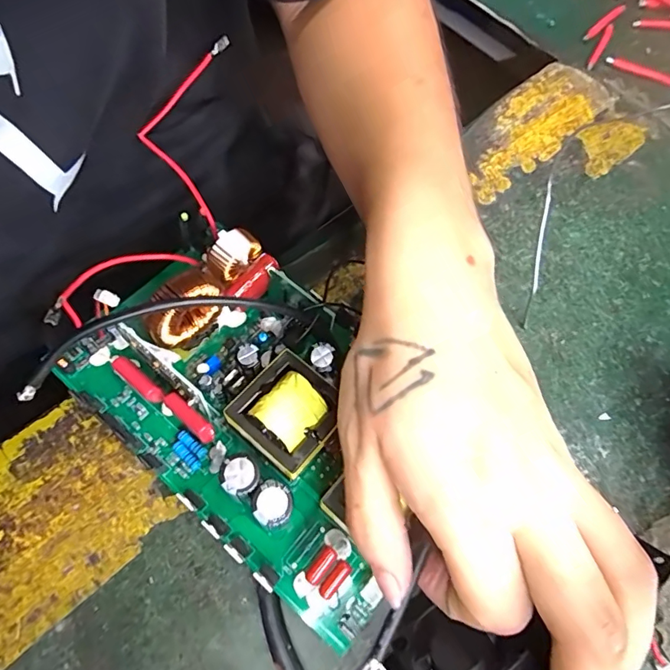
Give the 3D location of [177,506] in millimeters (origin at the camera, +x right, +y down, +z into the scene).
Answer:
(-79, 86, 238)

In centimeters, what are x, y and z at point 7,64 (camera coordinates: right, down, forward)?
(-12.8, -10.6, 18.5)

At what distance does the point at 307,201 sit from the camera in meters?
0.447

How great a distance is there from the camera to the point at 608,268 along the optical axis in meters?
0.300

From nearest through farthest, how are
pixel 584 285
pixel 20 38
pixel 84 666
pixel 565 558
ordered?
pixel 565 558, pixel 20 38, pixel 84 666, pixel 584 285

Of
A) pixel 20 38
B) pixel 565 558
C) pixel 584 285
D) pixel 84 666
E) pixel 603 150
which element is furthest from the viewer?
pixel 603 150

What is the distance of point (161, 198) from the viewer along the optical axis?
12.51 inches

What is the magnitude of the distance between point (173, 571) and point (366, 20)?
0.288 metres

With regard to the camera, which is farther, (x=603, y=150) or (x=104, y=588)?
(x=603, y=150)

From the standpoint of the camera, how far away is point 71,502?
235 mm

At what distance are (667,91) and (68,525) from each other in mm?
496

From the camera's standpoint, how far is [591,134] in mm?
343

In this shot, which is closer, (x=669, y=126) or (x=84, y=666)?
(x=84, y=666)

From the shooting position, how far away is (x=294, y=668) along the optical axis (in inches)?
7.99

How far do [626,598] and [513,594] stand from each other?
3.3 centimetres

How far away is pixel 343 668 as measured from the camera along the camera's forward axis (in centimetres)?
21.2

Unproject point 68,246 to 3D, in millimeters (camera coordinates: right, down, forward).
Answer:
(-159, -53, 282)

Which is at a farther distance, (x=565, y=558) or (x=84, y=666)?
(x=84, y=666)

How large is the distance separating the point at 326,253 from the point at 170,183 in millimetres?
119

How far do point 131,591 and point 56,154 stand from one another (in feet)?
0.684

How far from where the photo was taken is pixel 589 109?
13.93 inches

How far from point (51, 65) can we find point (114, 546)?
0.712 feet

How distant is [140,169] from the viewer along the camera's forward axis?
0.304 metres
